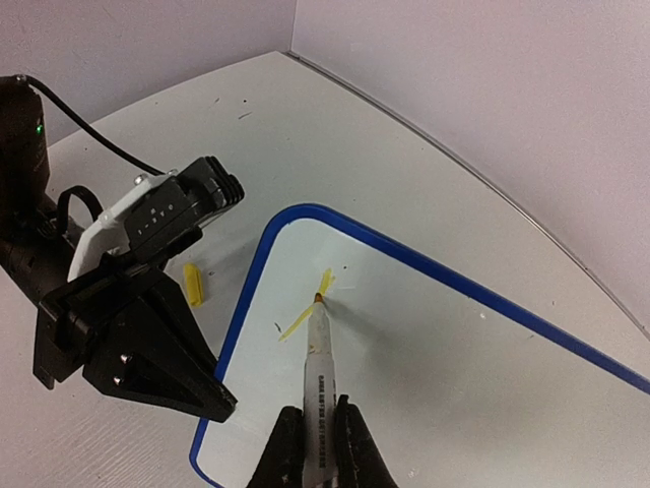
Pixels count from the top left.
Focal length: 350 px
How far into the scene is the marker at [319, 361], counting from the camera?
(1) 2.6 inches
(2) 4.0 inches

2

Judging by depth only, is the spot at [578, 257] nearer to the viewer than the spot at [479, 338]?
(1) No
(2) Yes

1

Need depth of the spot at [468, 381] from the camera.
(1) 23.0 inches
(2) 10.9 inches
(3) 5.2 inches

3

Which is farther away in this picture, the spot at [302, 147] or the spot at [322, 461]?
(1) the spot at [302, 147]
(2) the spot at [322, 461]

1

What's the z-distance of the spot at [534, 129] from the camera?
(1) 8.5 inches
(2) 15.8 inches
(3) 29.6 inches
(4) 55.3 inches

2

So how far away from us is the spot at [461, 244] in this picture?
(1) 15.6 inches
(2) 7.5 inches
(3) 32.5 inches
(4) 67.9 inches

1

